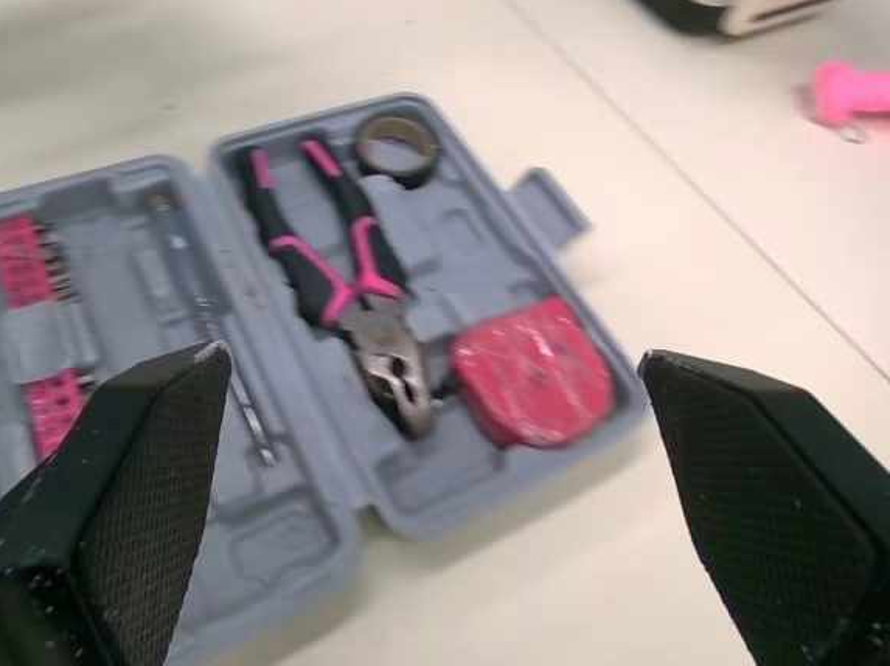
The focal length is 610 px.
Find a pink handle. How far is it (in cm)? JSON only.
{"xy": [847, 92], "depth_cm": 36.2}
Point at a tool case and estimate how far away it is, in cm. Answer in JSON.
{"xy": [477, 244], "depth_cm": 27.6}
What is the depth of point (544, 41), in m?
0.38
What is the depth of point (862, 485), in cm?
6.0
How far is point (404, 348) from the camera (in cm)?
23.9
